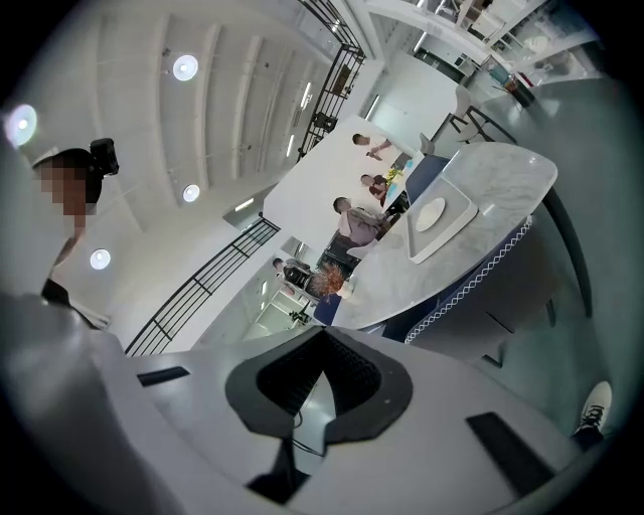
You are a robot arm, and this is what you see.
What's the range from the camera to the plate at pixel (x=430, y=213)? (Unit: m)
0.51 meters.
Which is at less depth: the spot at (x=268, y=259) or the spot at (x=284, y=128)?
The spot at (x=268, y=259).
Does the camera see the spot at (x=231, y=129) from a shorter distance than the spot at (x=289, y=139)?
Yes.
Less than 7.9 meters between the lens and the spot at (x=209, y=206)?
Yes.
